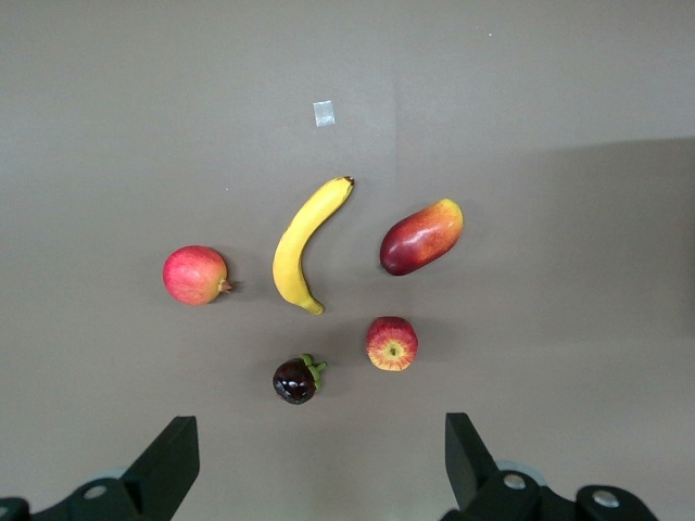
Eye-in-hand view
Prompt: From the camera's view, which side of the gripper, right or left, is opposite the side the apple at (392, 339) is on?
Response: left

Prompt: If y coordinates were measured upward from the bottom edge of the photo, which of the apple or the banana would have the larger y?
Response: the banana

